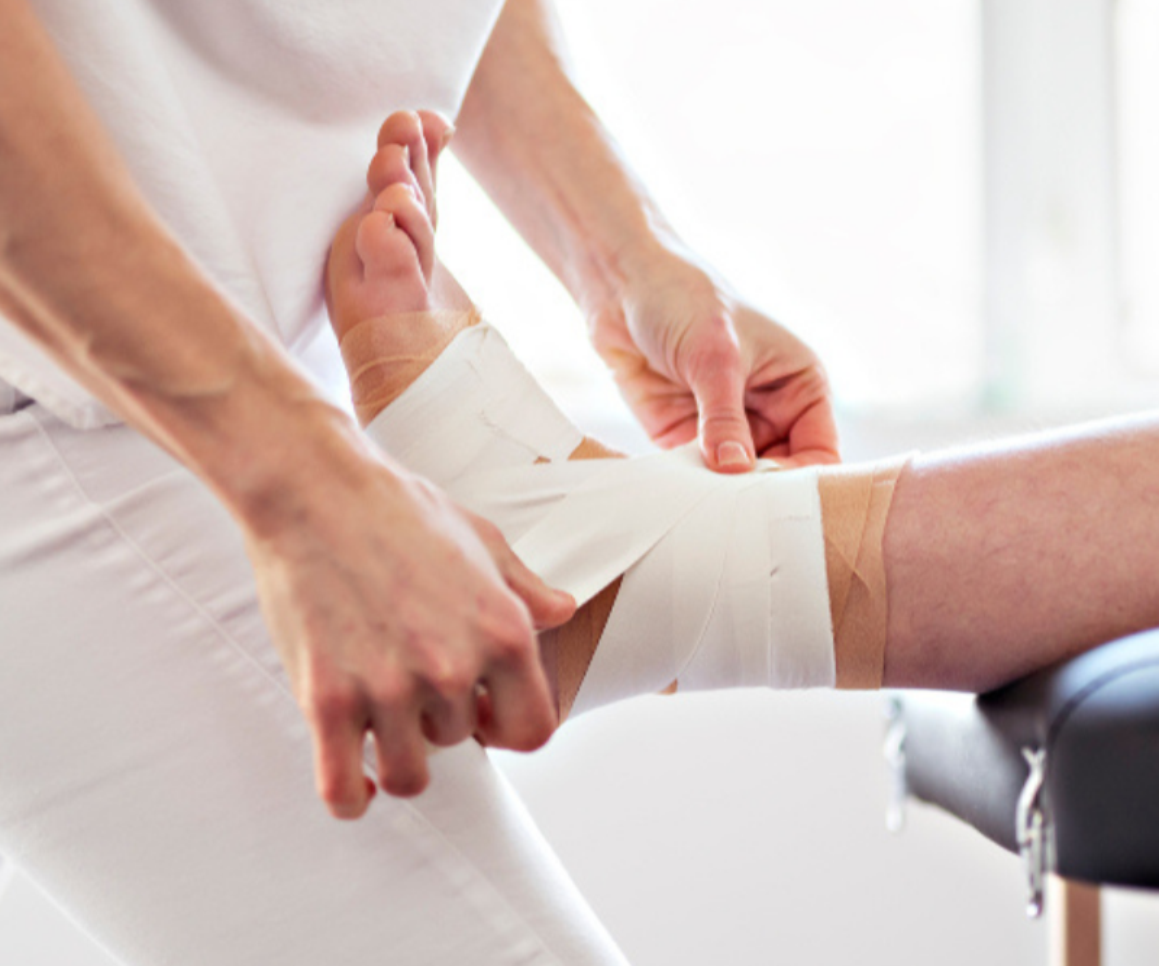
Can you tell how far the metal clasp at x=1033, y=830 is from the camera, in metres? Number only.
0.905
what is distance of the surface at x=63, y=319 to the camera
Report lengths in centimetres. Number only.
73.0
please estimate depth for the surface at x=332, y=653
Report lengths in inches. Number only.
27.9
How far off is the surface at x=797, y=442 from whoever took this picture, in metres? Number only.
1.055
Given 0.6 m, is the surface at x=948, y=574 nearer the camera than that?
no
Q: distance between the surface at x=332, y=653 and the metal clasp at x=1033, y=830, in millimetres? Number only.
360
